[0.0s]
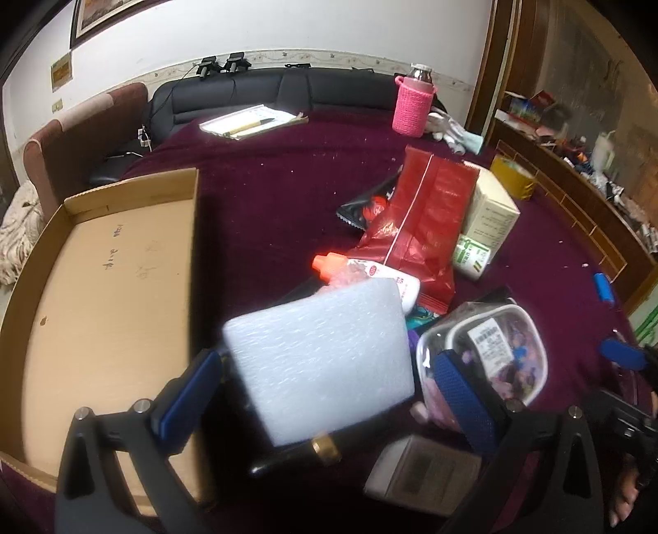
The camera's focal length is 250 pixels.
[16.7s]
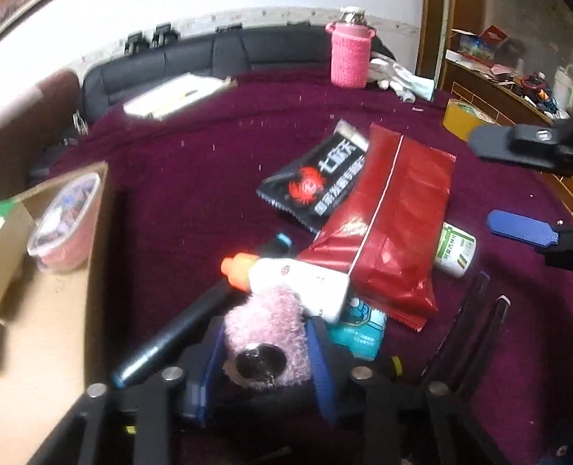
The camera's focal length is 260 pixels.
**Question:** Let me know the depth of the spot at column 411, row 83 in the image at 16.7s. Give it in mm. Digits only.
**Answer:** 462

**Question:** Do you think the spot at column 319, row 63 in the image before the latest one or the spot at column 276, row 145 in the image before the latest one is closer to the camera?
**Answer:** spot at column 276, row 145 in the image before the latest one

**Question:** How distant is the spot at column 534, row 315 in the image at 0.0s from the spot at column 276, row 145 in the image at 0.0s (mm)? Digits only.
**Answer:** 442

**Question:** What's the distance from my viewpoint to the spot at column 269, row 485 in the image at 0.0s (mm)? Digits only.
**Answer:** 98

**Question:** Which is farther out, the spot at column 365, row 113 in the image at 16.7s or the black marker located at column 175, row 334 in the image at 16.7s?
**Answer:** spot at column 365, row 113 in the image at 16.7s

